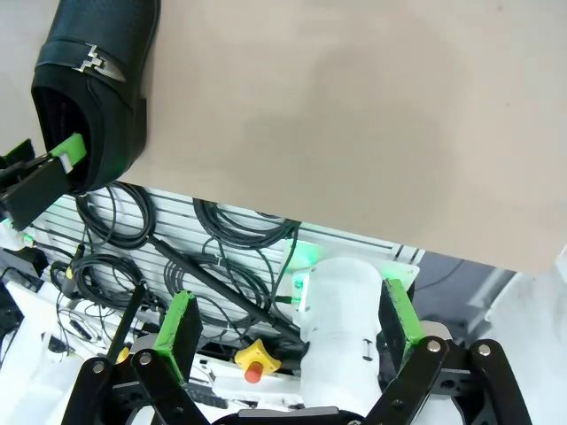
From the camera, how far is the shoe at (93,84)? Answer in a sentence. The shoe at (93,84) is at a depth of 20.1 cm.
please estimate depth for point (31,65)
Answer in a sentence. Point (31,65) is at a depth of 26.2 cm.
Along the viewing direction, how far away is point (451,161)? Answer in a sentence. From where the picture was taken, point (451,161) is about 27.2 cm away.
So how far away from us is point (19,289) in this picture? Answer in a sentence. The photo places point (19,289) at a depth of 76.2 cm.
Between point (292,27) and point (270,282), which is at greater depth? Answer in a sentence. Of point (292,27) and point (270,282), the more distant from the viewpoint is point (270,282).
